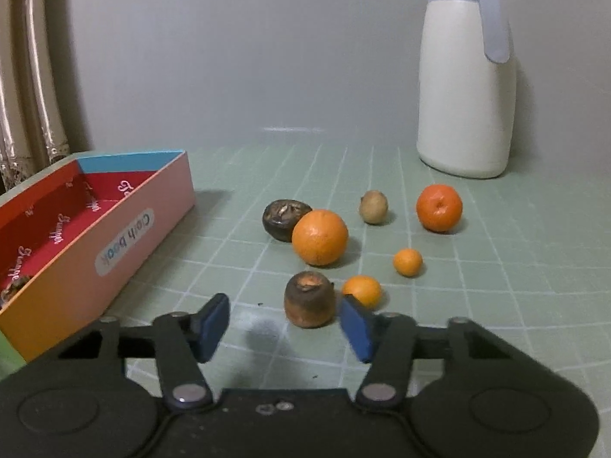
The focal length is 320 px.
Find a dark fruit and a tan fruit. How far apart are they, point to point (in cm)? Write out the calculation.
Dark fruit: pixel (285, 218), depth ≈ 23.7 cm
Tan fruit: pixel (373, 206), depth ≈ 24.4 cm
Offset across the image ≈ 7.0 cm
Depth offset = 24.4 - 23.7 = 0.7 cm
Total distance = √(offset across the image² + depth offset²) = √(7.0² + 0.7²) = 7.0 cm
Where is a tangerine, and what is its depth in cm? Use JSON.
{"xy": [439, 207], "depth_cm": 22.3}
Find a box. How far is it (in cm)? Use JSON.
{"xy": [120, 233], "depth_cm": 19.8}
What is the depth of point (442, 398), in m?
0.051
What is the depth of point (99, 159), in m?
0.313
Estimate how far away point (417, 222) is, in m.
0.254
